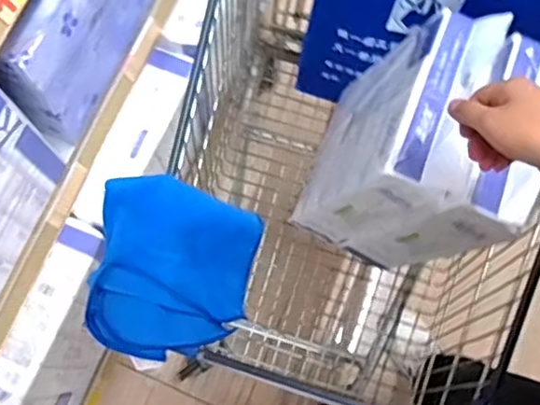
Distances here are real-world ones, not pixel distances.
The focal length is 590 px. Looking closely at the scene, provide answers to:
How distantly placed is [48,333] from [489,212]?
70.0cm

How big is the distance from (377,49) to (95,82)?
1.441 feet

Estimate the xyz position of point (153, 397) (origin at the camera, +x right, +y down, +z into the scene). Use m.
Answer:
(-0.269, 0.449, 1.356)

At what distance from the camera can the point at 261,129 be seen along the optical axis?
1050mm

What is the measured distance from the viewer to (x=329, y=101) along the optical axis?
41.48 inches

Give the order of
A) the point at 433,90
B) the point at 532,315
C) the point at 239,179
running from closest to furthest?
the point at 433,90 < the point at 239,179 < the point at 532,315

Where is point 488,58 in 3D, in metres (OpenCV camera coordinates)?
(0.264, -0.175, 0.734)

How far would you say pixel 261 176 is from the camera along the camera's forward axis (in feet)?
3.346

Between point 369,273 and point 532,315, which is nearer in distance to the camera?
point 369,273

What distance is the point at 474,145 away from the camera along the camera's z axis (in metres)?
0.569

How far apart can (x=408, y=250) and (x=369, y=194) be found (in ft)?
0.434

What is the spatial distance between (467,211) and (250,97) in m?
0.493

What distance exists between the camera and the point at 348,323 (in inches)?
37.29

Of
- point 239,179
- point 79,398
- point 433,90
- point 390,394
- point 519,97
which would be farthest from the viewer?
point 79,398

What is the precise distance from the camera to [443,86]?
0.741 metres

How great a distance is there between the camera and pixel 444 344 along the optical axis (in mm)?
840

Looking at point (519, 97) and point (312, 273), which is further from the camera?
point (312, 273)

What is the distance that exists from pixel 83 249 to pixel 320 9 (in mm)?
552

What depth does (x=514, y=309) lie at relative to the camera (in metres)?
0.647

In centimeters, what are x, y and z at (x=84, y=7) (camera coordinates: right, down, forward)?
(-24.6, -25.8, 77.4)

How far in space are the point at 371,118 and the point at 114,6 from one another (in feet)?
1.340

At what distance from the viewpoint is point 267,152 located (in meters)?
1.036

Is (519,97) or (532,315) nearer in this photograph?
(519,97)
